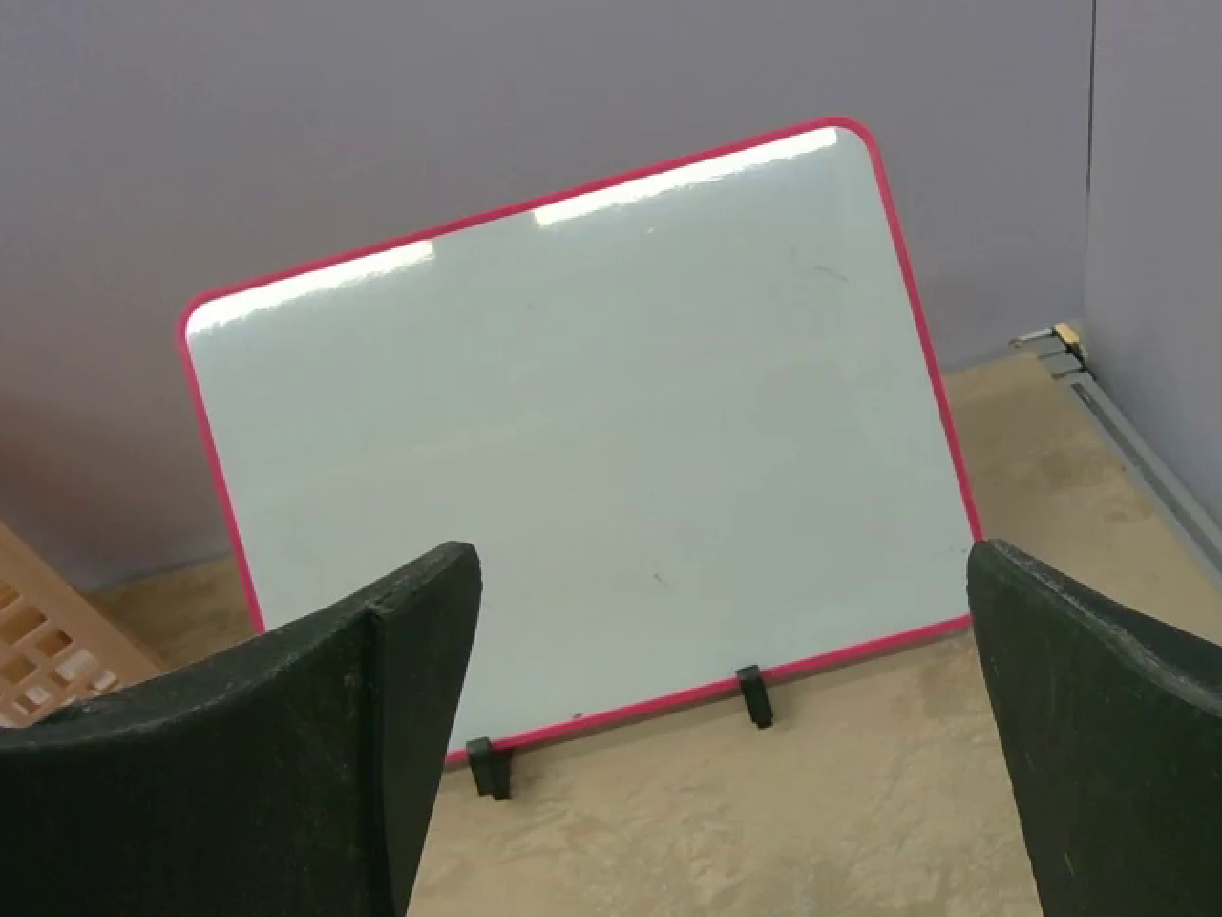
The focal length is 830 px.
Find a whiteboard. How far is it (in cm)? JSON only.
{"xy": [600, 383], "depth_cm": 46.9}
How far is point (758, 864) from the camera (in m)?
0.418
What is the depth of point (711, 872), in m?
0.421
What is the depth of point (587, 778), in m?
0.479
